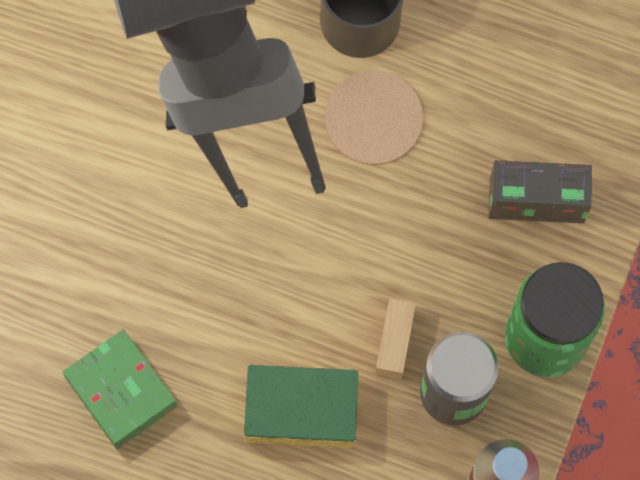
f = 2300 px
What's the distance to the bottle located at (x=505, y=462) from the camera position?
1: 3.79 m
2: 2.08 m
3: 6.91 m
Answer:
2
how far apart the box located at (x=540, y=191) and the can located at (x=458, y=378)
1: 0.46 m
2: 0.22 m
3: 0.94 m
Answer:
2
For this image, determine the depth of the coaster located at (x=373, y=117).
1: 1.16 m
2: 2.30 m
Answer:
2
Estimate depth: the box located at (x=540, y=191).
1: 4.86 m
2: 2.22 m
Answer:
2
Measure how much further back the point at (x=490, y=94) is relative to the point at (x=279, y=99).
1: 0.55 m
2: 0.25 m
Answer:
1
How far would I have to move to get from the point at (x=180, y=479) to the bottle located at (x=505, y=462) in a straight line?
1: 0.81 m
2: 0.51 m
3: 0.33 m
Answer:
3
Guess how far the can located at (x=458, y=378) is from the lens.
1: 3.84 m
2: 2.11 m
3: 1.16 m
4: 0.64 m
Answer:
2
